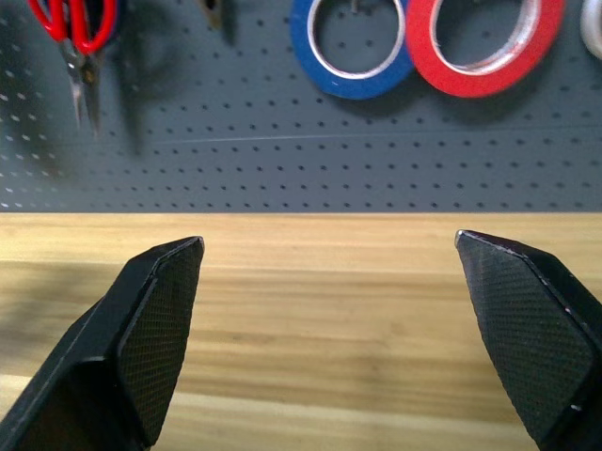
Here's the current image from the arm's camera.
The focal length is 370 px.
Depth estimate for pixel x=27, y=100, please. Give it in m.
0.434 m
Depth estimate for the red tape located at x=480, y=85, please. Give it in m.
0.311 m
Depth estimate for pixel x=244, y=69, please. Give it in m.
0.369 m
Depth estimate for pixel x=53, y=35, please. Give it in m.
0.331 m
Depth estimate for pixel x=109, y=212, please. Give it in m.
0.519 m
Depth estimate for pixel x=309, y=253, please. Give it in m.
0.385 m
